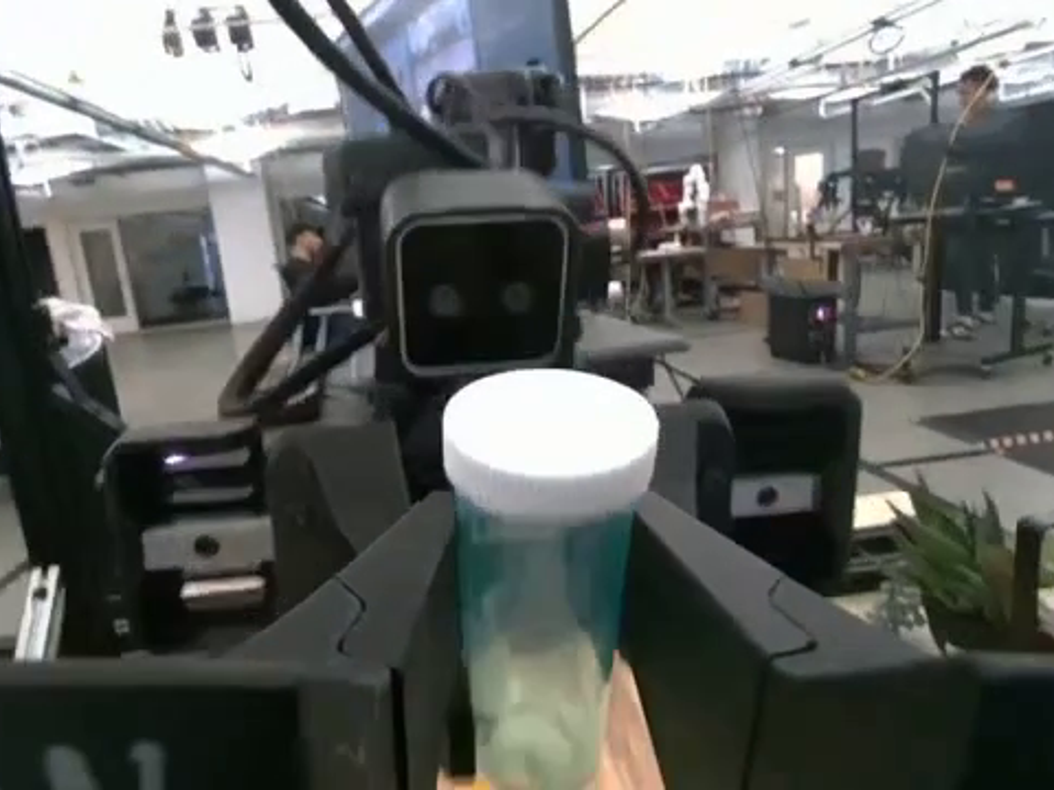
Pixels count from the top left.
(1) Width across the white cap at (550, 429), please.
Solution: ~2.6 centimeters
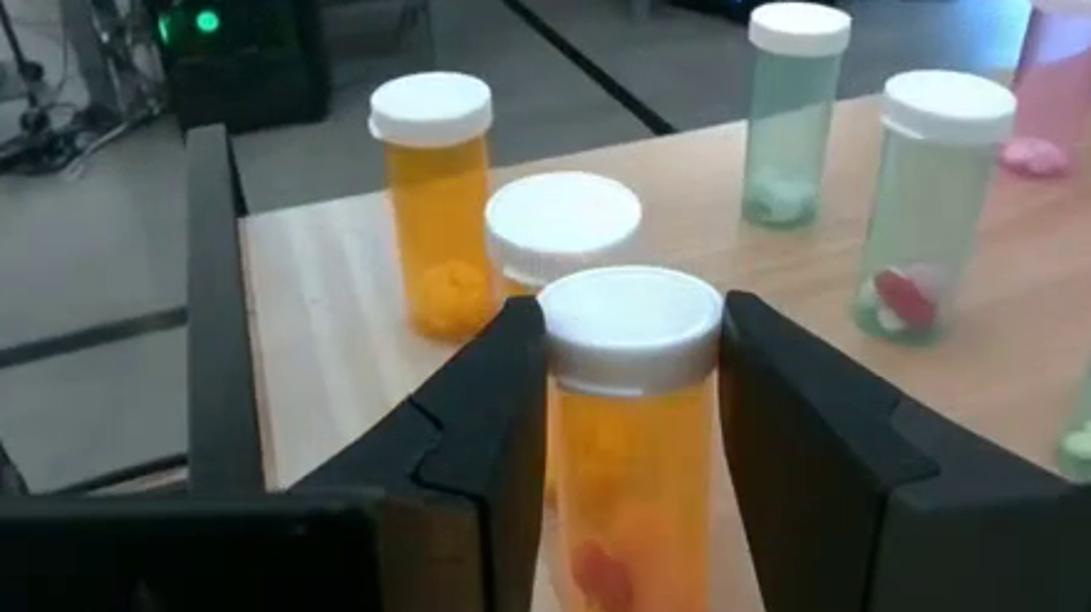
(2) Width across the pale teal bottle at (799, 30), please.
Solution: ~2.2 centimeters
